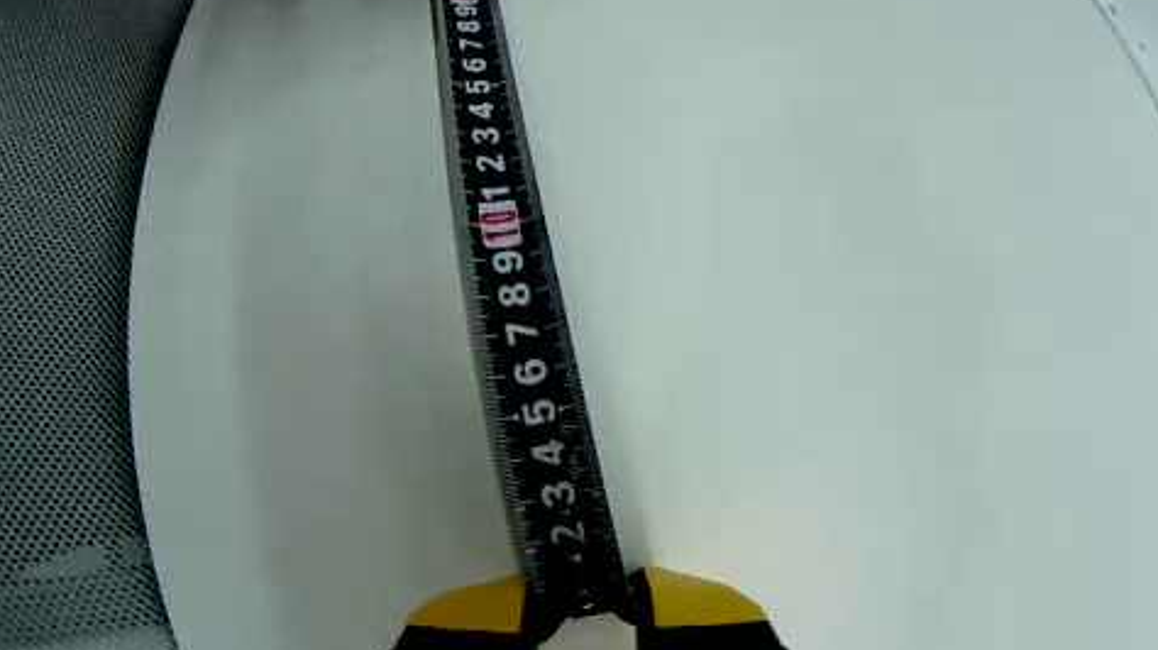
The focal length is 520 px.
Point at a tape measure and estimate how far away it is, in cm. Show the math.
Location: (538, 416)
Endpoints: (467, 293), (555, 273)
Apparent span = √((555 − 467)² + (293 − 273)²) = 90 px
Real span ≈ 2.2 cm
Depth = focal length × real span / apparent span = 520 × 2.2 / 90 = 12.7 cm
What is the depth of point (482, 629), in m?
0.080
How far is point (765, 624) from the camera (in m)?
0.079
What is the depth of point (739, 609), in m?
0.084
